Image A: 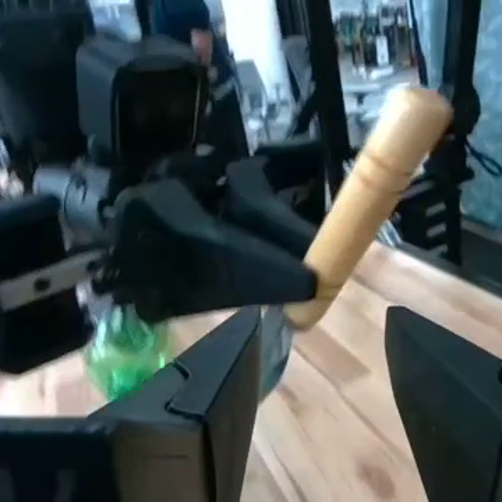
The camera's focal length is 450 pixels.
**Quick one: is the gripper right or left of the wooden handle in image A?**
left

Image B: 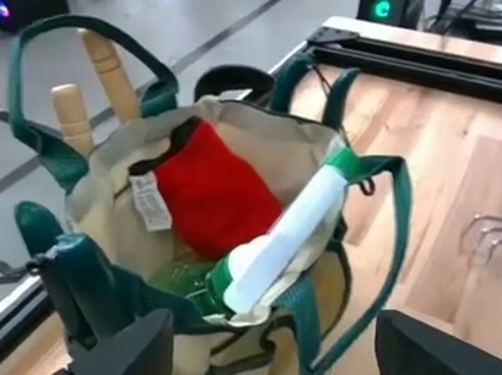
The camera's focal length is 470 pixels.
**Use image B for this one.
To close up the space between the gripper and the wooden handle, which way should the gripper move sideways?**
left

